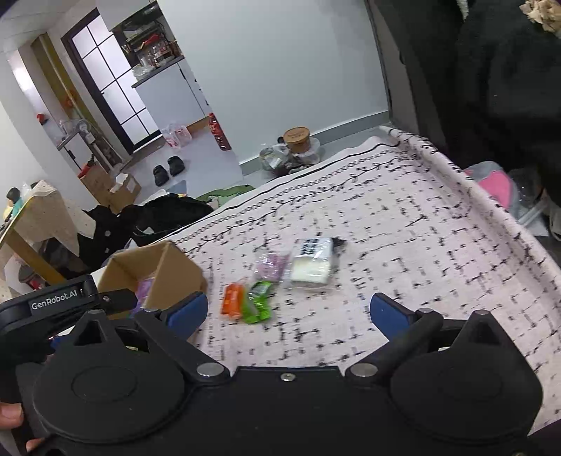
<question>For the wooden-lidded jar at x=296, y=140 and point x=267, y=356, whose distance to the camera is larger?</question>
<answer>the wooden-lidded jar at x=296, y=140</answer>
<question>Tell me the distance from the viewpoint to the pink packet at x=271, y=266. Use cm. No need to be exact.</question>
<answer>about 33 centimeters</answer>
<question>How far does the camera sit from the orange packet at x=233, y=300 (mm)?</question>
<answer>about 315 millimeters</answer>
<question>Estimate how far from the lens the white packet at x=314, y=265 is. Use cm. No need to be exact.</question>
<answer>about 30 centimeters</answer>
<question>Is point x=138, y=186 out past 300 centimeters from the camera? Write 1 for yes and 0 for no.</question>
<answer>0</answer>
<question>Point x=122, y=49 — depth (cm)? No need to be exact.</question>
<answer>about 187 centimeters</answer>
